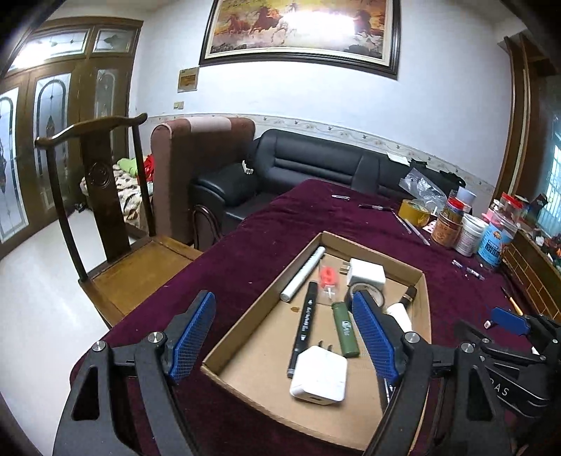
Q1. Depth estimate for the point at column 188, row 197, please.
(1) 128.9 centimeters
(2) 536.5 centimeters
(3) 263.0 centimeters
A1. (1)

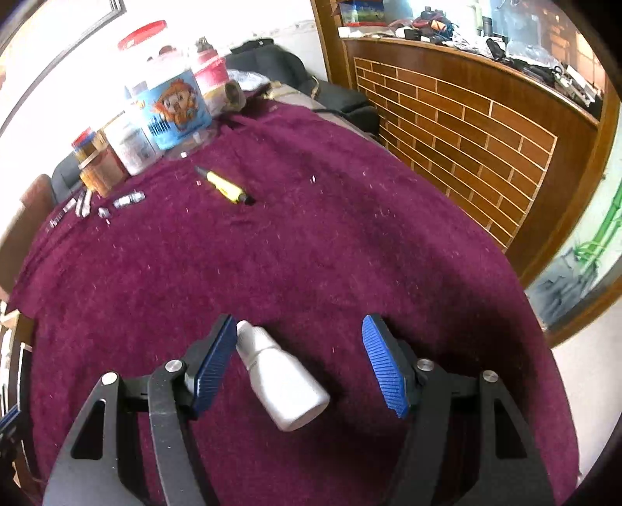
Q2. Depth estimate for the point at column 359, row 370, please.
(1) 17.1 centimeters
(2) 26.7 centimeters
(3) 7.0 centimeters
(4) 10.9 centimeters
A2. (4)

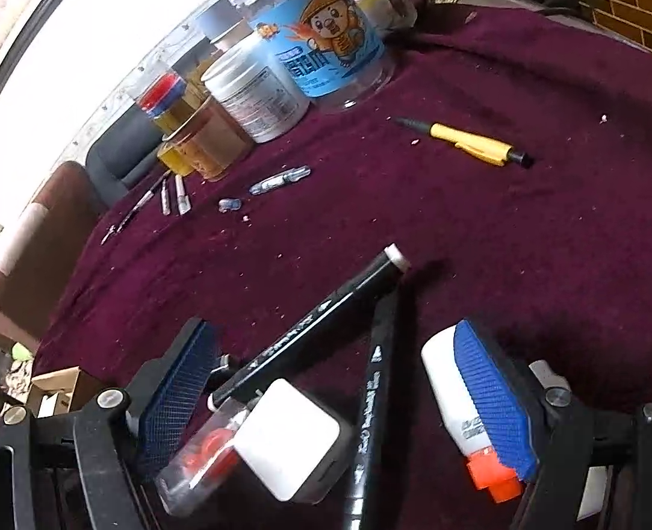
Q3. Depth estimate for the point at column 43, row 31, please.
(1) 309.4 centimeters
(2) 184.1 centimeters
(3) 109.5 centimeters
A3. (3)

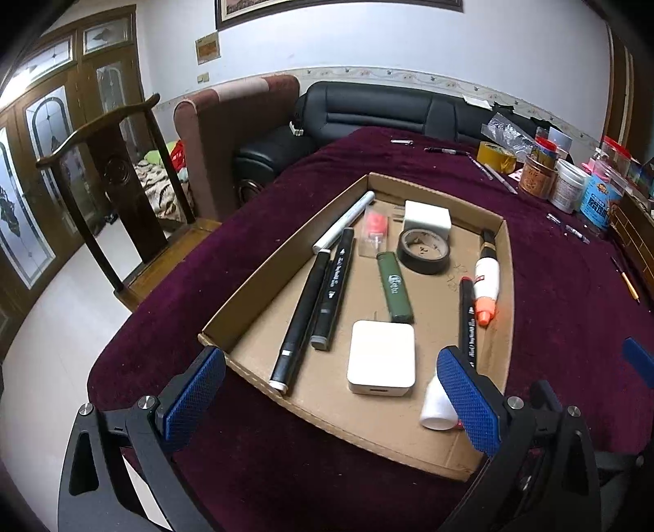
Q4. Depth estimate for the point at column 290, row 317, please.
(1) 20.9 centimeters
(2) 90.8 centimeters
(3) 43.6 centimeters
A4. (1)

